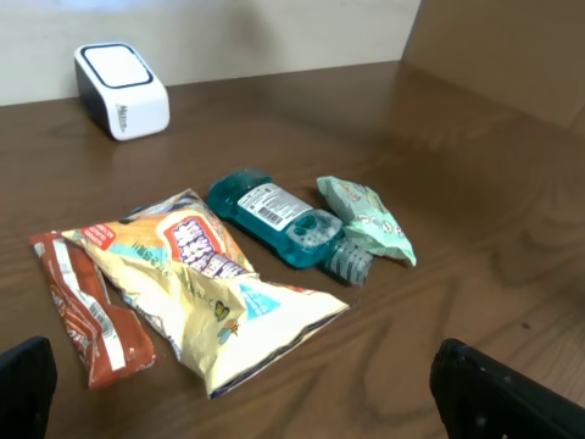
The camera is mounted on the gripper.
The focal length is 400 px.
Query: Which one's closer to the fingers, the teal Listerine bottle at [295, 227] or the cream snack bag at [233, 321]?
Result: If you compare the teal Listerine bottle at [295, 227] and the cream snack bag at [233, 321], the one nearest the gripper jaws is the cream snack bag.
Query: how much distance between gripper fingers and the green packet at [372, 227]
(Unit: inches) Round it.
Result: Distance from the claw tips to the green packet at [372, 227] is estimated at 12in.
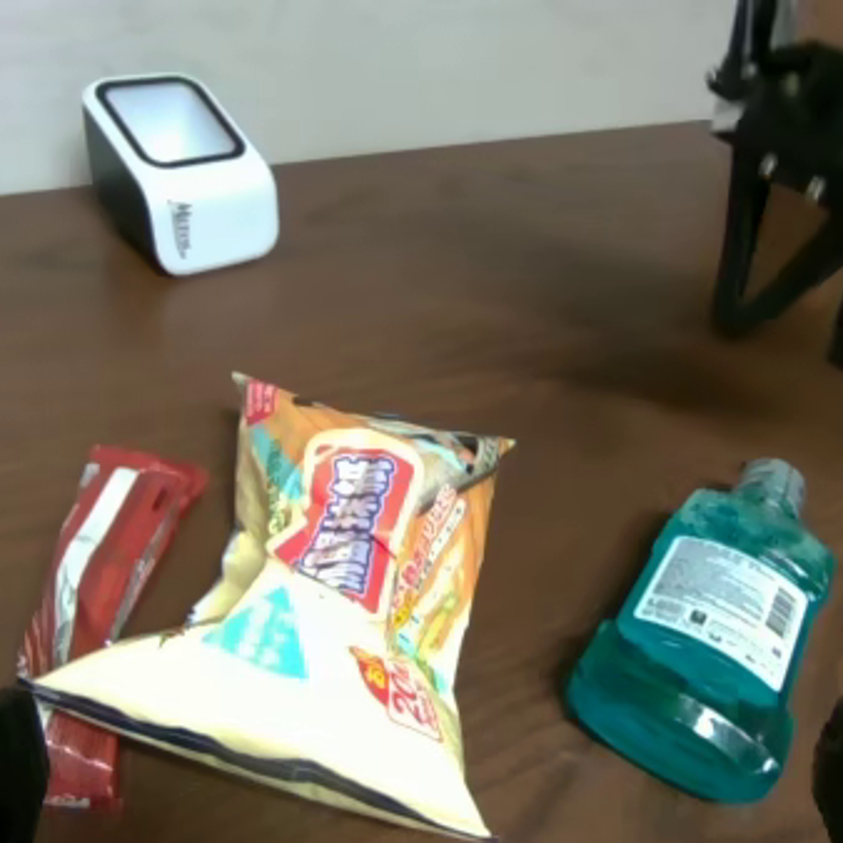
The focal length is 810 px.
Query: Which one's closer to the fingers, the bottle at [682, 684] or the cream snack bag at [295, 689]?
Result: If you compare the bottle at [682, 684] and the cream snack bag at [295, 689], the one nearest the gripper jaws is the cream snack bag.
